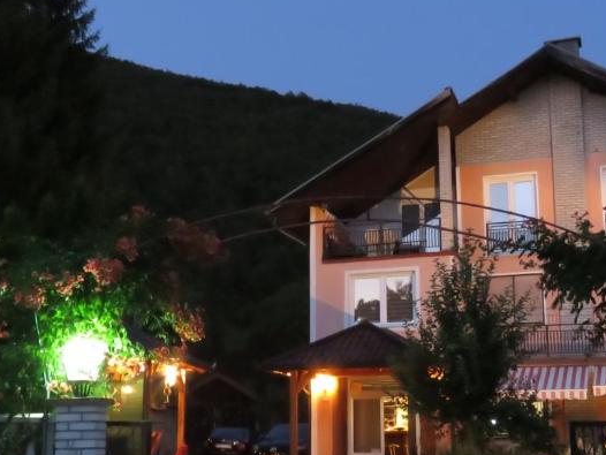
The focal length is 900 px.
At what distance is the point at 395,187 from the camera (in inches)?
1019

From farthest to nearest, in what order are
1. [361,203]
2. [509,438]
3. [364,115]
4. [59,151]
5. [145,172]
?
1. [364,115]
2. [145,172]
3. [361,203]
4. [59,151]
5. [509,438]

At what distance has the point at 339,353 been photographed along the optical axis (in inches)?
826

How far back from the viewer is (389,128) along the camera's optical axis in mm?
23598

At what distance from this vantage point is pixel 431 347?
14.2 m

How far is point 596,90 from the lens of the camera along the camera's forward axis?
23.9 m

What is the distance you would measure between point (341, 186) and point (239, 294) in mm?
29546

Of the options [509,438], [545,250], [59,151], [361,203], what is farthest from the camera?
[361,203]

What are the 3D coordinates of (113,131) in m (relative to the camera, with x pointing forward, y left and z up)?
(23.62, 4.95, 2.49)

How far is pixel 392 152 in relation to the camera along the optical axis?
2453 cm

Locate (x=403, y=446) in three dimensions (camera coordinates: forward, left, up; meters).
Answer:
(23.73, -2.67, -5.80)

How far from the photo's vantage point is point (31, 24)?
73.0ft

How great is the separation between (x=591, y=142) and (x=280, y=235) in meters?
29.8

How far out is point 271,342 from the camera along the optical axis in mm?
46589

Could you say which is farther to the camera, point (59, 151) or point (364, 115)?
point (364, 115)

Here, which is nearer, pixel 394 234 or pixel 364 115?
pixel 394 234

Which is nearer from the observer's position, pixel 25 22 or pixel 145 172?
pixel 25 22

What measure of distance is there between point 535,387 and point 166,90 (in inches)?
2543

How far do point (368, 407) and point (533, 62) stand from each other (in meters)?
9.97

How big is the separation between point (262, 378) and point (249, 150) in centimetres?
2287

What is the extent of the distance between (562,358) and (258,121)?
53.8 meters

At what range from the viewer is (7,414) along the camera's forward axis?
29.1ft

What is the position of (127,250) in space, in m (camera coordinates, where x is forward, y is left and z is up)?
(9.49, 1.85, -0.25)
